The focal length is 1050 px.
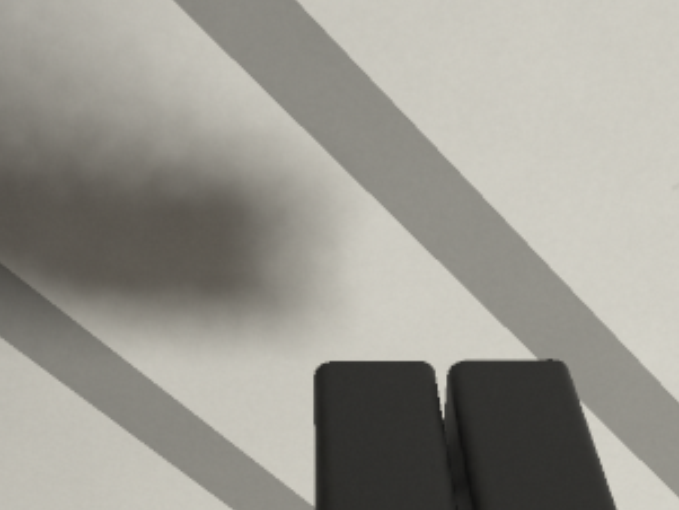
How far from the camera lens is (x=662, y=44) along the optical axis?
0.092 metres

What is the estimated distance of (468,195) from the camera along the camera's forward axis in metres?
0.101

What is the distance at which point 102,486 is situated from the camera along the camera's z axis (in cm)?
12.5

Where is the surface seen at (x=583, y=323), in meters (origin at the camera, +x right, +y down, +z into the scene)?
(0.025, 0.007, 0.109)

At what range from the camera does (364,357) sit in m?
0.112

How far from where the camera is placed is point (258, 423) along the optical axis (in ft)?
0.387

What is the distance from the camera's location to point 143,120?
3.80 inches

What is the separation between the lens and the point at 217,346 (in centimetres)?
11.2

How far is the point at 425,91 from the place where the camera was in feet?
0.310

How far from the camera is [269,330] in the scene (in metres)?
0.110
